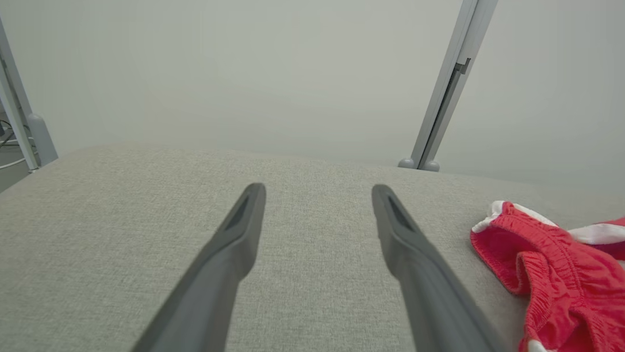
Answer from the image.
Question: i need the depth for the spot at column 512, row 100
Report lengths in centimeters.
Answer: It's roughly 63.3 centimeters from the lens.

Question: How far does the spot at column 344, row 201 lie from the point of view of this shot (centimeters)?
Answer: Somewhere near 33.2 centimeters.

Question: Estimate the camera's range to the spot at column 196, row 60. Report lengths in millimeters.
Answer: About 636 millimeters from the camera.

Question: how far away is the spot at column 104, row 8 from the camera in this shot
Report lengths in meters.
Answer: The depth is 0.588 meters.

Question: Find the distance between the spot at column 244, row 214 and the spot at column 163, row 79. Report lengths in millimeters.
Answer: My estimate is 702 millimeters.

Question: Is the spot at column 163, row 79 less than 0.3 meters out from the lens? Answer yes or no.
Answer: no

